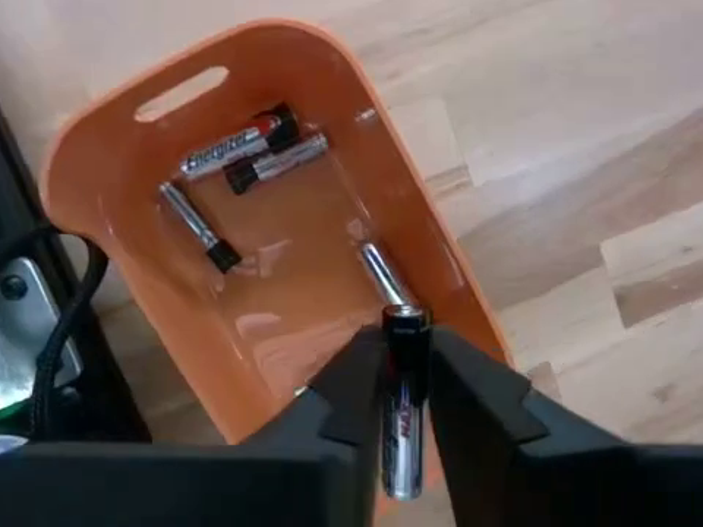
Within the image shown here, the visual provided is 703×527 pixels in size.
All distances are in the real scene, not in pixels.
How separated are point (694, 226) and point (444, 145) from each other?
0.130 metres

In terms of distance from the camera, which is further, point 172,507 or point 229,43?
point 229,43

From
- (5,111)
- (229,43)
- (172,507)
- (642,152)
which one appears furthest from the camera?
(642,152)

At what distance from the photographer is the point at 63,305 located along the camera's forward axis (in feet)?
0.595

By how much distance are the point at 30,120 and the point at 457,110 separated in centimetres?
17.9

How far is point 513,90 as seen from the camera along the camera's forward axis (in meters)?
0.210

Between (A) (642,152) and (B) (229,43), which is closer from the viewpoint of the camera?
(B) (229,43)

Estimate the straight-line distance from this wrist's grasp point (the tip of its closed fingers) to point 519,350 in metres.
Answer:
0.132

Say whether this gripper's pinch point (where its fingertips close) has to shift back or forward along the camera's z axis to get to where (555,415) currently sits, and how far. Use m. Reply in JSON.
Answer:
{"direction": "back", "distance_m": 0.044}

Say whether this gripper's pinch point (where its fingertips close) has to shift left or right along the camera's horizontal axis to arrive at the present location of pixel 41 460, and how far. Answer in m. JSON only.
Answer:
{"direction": "left", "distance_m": 0.036}

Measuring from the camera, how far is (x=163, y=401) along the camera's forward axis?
0.691ft

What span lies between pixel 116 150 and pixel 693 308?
0.261 metres

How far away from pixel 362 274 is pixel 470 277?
0.068 metres

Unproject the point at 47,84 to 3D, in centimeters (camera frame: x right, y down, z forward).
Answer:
(-12.4, -7.3, 19.6)

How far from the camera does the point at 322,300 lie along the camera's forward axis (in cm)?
21.1

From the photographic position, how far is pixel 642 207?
0.220 metres

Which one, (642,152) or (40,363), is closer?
(40,363)

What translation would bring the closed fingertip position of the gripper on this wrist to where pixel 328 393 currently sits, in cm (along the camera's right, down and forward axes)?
(-1.7, 0.0, -3.7)

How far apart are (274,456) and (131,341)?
0.196 m

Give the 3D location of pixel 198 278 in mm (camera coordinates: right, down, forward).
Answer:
(-65, 7, 204)

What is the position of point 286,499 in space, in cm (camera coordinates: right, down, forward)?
(-0.5, 1.8, 3.5)

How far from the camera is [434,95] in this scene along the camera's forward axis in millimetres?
208

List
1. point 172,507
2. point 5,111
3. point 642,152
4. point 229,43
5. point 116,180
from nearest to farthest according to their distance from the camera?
point 172,507 < point 229,43 < point 116,180 < point 5,111 < point 642,152

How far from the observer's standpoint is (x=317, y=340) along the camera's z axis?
213 millimetres

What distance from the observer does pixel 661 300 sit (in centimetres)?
22.5

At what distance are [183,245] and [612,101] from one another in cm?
20.3

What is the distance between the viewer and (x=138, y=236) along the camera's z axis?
0.183 metres
